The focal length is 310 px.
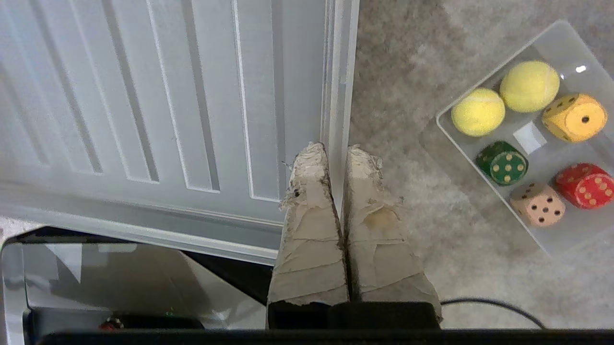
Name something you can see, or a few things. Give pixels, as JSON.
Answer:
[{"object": "flat ribbed lid", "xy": [167, 95]}, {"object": "clear box", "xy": [571, 52]}, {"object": "black cable", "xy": [490, 302]}]

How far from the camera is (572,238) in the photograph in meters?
0.422

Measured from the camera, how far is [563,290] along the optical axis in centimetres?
49.9

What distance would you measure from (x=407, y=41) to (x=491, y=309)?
1.546ft

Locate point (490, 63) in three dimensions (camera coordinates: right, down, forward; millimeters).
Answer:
(262, -159, 439)

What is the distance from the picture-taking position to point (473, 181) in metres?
0.484

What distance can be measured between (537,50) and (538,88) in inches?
2.16

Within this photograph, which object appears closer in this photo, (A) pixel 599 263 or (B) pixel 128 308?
(B) pixel 128 308

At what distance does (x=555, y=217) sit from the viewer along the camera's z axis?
0.430m

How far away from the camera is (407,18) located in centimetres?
44.5

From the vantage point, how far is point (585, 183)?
16.16 inches

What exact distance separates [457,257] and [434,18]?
381 millimetres

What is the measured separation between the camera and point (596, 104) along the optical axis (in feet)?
1.260

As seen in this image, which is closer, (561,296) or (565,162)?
(565,162)

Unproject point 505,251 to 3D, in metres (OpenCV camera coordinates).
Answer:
(0.325, 0.126, 0.502)

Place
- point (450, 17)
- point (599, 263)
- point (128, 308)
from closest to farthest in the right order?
point (128, 308) → point (450, 17) → point (599, 263)

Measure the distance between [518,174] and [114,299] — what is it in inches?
21.59

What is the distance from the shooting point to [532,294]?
511mm
